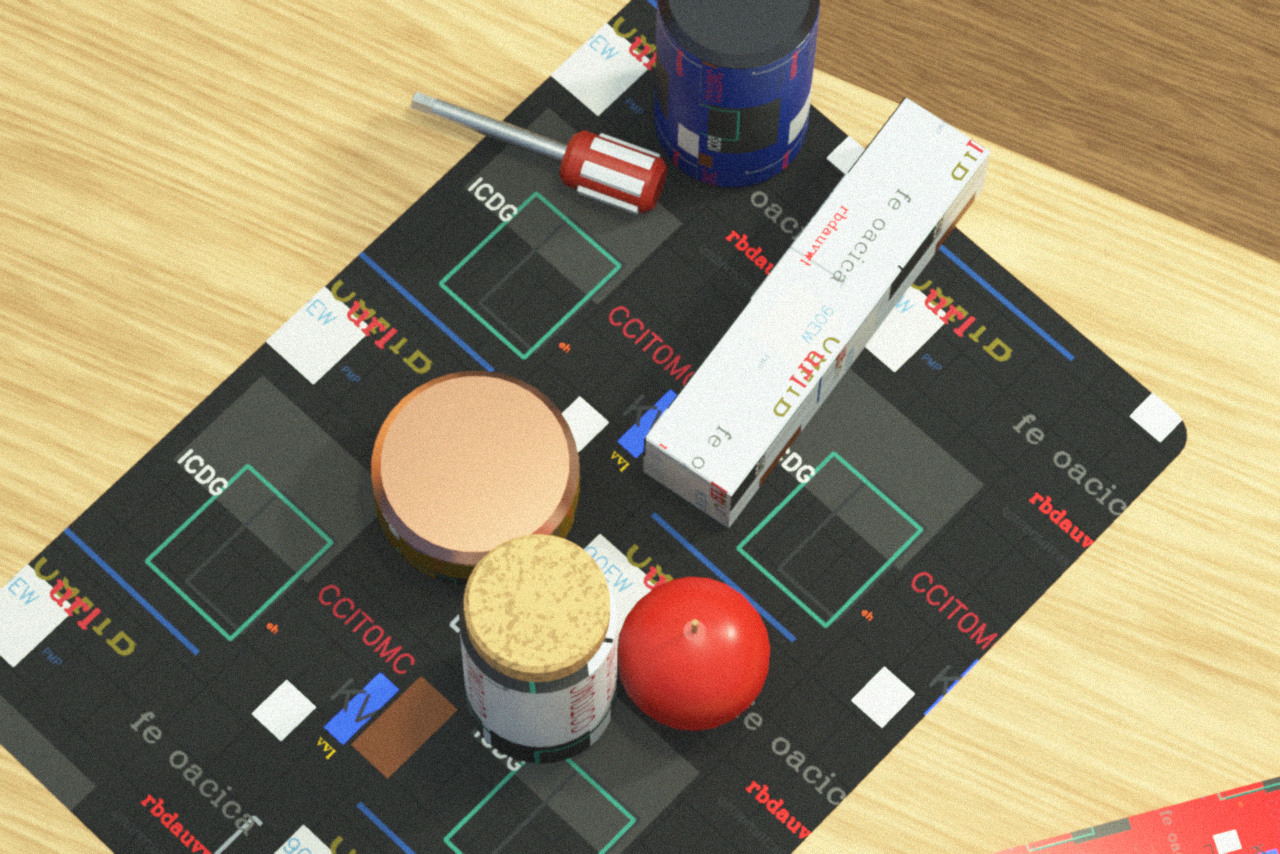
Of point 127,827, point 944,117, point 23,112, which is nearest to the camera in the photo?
point 127,827

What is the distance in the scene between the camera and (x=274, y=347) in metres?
1.792

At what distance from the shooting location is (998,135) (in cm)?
270.5

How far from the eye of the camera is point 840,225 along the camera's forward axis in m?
1.771

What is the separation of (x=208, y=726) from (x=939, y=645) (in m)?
0.300

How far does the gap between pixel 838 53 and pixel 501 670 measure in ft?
3.812

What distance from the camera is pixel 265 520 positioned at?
5.784 feet

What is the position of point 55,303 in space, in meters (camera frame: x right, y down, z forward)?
(-0.247, -0.052, 1.799)

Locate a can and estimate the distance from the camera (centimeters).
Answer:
(472, 471), 173.4 centimeters

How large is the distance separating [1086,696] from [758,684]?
14.0 cm

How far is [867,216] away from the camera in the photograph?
5.816 feet

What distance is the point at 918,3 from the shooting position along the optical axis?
2739 millimetres

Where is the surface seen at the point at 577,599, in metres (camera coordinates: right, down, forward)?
(-0.024, 0.066, 1.627)

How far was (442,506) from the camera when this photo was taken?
5.671 ft

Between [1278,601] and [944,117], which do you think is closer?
[1278,601]

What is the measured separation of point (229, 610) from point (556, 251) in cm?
20.9

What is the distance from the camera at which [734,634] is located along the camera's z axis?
1.689 m
